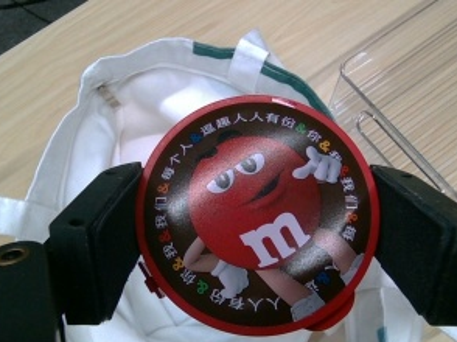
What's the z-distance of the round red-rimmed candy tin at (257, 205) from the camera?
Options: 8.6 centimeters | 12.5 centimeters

8.6 centimeters

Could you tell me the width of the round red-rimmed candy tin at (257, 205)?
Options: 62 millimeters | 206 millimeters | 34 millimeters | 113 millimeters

62 millimeters

